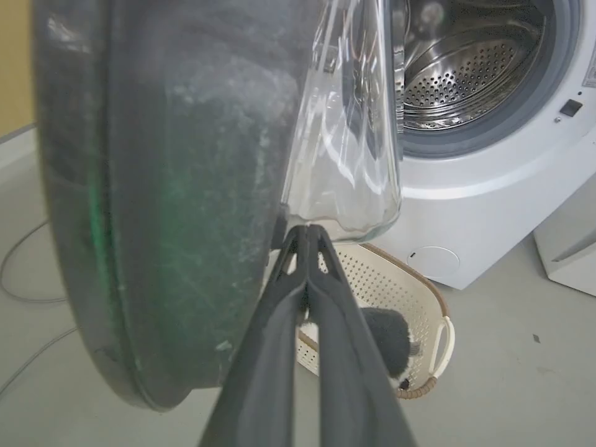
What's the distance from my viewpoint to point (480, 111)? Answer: about 0.516 meters
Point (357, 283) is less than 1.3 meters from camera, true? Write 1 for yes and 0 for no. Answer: 1
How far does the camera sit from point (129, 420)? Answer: about 0.476 meters
